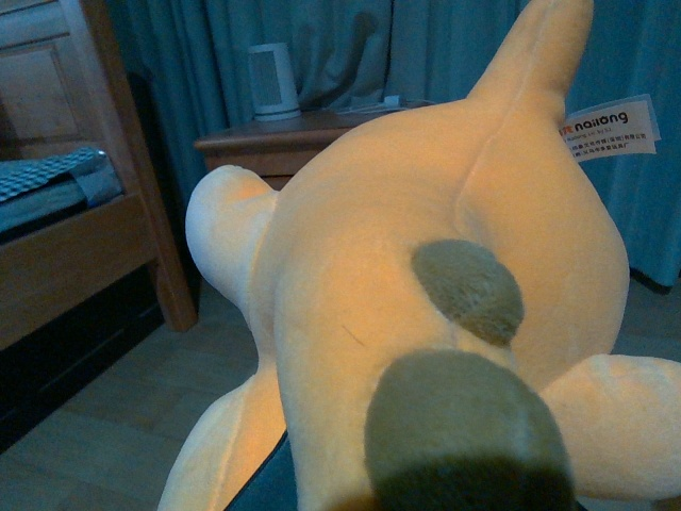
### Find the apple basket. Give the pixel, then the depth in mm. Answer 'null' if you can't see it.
null

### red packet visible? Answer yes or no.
No.

